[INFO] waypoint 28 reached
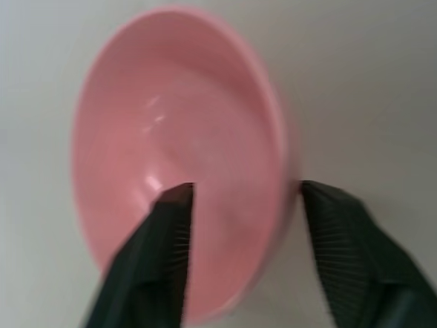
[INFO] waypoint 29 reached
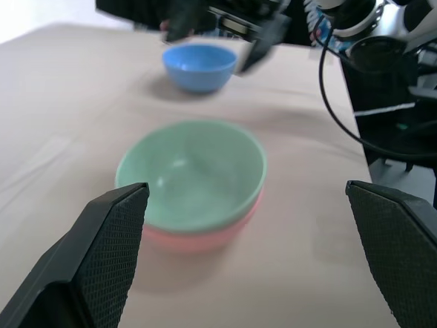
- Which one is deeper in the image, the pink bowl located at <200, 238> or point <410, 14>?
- Point <410, 14>.
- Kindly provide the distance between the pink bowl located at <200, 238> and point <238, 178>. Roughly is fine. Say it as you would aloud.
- Nine centimetres.
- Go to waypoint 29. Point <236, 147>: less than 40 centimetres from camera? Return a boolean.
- True
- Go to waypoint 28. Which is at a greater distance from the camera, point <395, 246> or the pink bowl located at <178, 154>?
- The pink bowl located at <178, 154>.
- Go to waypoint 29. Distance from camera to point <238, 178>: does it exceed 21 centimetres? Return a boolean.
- True
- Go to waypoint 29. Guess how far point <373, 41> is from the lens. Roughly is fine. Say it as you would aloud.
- Thirty-five centimetres.
